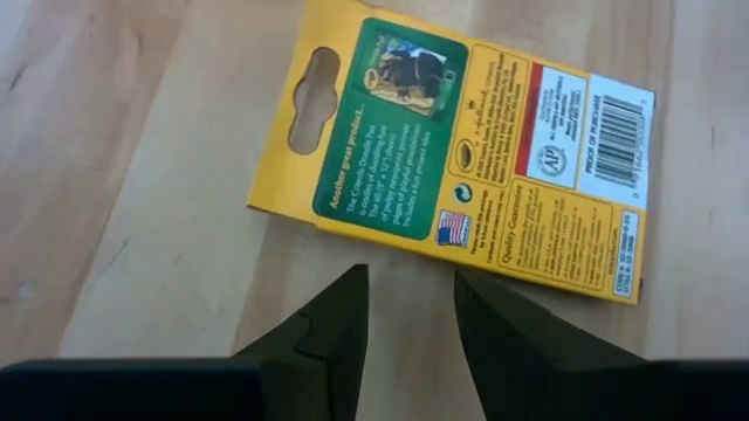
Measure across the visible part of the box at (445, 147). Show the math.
Actual span ≈ 11.4 cm
Endpoints: (281, 98), (645, 207)
Span in pixels = sqrt((645 - 281)^2 + (207 - 98)^2) = 380 px
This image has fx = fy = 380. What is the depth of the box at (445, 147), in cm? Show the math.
Depth = focal length * actual span / span in pixels = 380 * 11.4 / 380 = 11.4 cm
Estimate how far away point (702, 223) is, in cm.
12.9
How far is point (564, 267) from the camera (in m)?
0.11
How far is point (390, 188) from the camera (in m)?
0.11
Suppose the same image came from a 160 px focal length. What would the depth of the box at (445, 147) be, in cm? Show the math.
Depth = focal length * actual span / span in pixels = 160 * 11.4 / 380 = 4.8 cm
